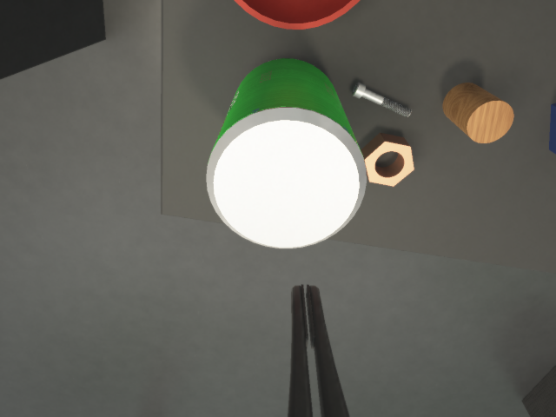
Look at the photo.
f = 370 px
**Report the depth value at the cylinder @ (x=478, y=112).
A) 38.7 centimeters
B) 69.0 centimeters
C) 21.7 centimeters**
C)

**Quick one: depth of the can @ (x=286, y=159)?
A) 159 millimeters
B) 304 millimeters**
A)

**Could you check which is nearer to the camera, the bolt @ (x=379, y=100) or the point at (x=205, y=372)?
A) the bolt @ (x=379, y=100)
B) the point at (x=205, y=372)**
A)

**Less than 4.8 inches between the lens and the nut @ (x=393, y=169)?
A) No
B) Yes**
A)

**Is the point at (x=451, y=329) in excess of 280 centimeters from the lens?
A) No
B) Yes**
A)

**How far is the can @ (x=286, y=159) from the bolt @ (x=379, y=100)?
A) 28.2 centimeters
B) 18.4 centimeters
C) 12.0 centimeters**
C)

